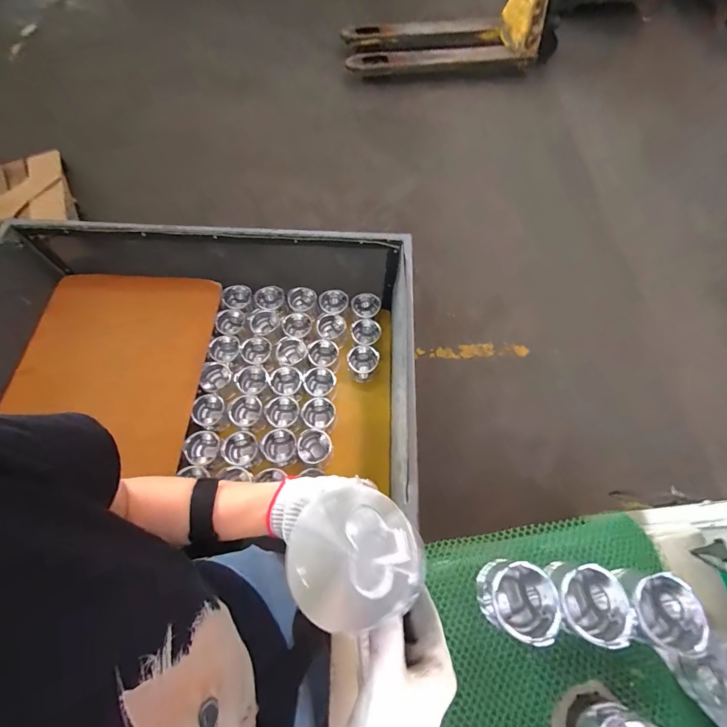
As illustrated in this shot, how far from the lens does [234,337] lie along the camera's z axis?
1.074 meters

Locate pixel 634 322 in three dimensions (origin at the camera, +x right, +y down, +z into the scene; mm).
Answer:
(1429, -215, 1913)

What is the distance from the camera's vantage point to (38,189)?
182.3cm

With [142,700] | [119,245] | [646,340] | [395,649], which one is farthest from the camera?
[646,340]

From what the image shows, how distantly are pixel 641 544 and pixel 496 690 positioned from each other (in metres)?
0.316

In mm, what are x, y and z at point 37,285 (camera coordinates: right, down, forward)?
(-879, -210, 977)

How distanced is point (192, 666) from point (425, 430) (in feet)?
4.286

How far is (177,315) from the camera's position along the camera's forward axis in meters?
1.071

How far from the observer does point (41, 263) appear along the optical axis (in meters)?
1.032

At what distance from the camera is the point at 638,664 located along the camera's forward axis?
0.507 m

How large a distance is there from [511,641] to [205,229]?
107.0 centimetres

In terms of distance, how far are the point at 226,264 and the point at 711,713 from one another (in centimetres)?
129.9

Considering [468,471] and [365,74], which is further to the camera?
[365,74]

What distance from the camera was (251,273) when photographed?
3.564ft

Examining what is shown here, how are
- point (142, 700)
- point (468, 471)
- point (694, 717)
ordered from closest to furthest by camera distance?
point (142, 700), point (694, 717), point (468, 471)

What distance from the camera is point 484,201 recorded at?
2.012 metres

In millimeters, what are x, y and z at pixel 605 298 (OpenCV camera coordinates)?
(1306, -351, 1958)

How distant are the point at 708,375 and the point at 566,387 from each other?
1.957ft

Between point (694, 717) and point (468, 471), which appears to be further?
point (468, 471)

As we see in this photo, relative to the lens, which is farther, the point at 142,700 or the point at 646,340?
the point at 646,340

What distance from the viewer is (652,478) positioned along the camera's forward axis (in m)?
1.649

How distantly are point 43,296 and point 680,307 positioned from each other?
260.7cm

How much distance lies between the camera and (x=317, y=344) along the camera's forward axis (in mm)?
1066
